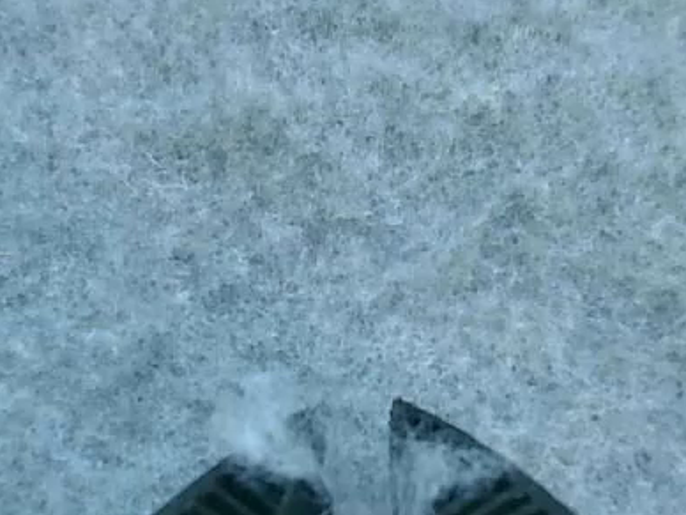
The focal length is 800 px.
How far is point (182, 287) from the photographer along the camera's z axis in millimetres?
140

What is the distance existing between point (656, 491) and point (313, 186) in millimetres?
76

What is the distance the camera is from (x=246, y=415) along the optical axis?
13.5cm

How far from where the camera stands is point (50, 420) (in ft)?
0.459

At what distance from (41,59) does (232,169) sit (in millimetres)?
41

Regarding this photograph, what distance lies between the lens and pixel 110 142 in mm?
145

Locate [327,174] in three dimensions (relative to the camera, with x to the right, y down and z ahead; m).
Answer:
(-0.003, -0.014, 0.139)

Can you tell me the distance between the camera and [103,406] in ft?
0.456

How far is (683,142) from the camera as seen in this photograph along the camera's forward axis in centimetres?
13.1

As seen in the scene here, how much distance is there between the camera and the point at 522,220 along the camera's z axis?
0.133m

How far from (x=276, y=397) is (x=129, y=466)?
0.092 feet

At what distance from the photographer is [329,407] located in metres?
0.133

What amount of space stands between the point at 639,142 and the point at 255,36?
0.225 feet

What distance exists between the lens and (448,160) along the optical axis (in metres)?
0.136

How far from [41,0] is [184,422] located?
3.16 inches

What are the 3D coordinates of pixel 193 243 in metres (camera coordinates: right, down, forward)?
(-0.026, -0.002, 0.141)

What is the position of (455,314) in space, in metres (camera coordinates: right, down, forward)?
(0.019, 0.009, 0.133)

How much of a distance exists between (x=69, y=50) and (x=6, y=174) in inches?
0.98
